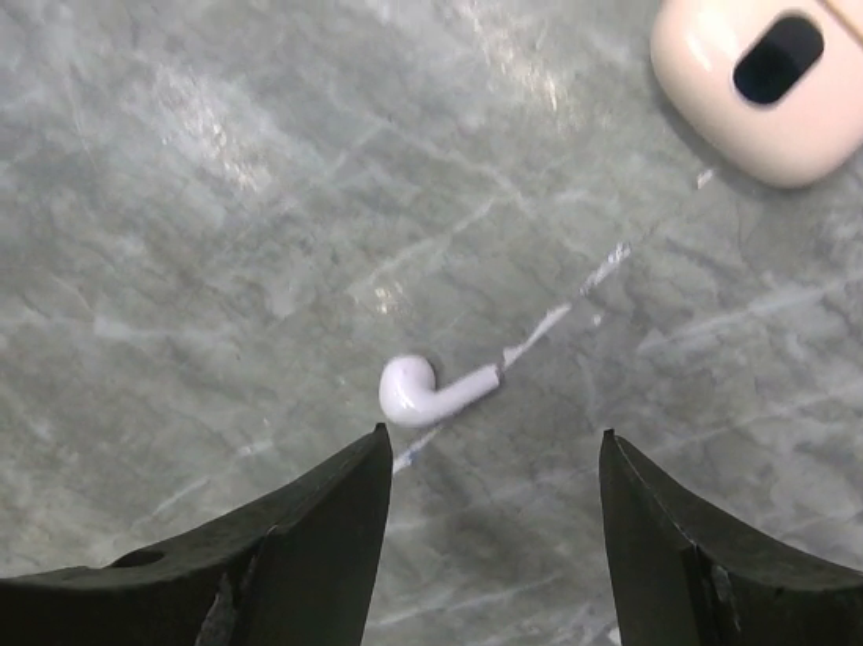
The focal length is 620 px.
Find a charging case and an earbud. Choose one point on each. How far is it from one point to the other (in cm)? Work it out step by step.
Charging case: pixel (783, 82), depth: about 12.7 cm
Earbud: pixel (414, 404), depth: about 15.9 cm
Gap across the image: about 10.7 cm
Depth gap = 15.9 - 12.7 = 3.2 cm
Total distance = sqrt(gap across the image^2 + depth gap^2) = sqrt(10.7^2 + 3.2^2) = 11.2 cm
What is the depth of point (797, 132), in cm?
13.1
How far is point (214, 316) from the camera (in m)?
0.170
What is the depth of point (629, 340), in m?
0.165
